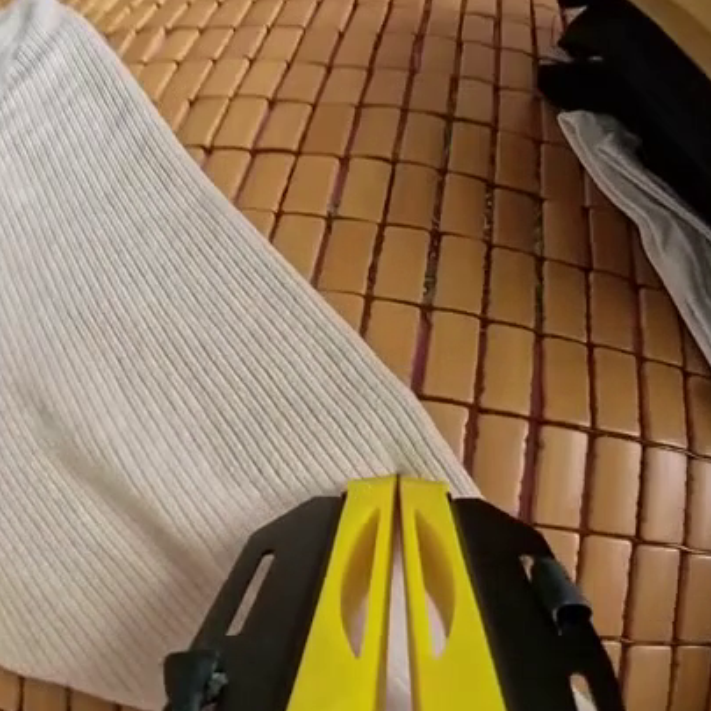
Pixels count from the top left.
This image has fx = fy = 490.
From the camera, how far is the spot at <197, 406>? 0.223 m
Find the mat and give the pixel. <397, 64>
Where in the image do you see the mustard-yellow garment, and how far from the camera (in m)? mustard-yellow garment not found
